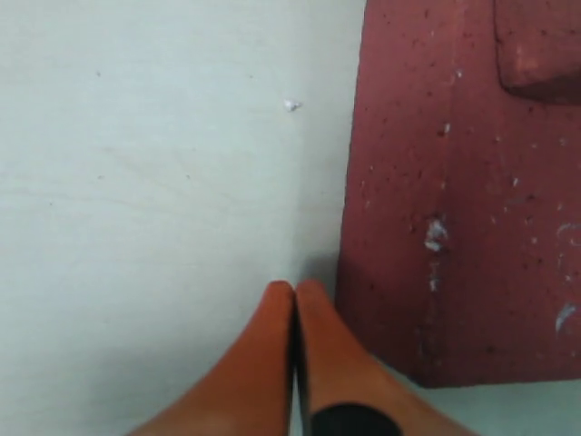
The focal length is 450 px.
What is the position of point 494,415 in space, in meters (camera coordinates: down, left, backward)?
(0.085, -0.080, -0.176)

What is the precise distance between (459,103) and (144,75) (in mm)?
86

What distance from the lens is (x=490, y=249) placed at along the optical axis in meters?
0.104

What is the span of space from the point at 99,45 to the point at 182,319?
0.082 metres

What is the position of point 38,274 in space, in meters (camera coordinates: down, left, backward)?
(0.021, 0.067, -0.120)

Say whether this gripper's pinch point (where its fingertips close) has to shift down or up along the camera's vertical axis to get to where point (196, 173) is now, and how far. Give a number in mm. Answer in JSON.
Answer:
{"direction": "up", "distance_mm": 39}

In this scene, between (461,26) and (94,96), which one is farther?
(94,96)

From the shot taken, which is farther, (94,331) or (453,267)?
(94,331)

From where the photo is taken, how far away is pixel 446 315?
0.327 ft

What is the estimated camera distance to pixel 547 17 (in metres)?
0.096

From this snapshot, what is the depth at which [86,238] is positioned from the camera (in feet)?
0.408

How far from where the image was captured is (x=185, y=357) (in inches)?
5.28

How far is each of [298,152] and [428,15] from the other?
0.181ft

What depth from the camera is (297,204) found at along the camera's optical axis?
0.147 meters

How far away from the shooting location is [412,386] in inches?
6.23

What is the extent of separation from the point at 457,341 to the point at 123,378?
9.1 cm

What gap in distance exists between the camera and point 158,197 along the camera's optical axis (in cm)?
13.1

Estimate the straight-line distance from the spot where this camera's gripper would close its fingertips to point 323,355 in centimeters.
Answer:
4.0

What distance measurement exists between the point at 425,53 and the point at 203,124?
0.216ft

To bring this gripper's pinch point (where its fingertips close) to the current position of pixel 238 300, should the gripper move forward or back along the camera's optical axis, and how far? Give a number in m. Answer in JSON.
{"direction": "forward", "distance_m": 0.020}

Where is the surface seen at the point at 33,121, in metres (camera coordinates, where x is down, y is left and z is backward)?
(-0.020, 0.068, -0.120)

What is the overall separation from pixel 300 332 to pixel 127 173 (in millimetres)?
69

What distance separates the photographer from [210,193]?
0.448ft

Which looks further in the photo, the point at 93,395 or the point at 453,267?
the point at 93,395

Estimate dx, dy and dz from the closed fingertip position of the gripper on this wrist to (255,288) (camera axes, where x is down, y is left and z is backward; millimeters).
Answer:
(-3, 12, -22)
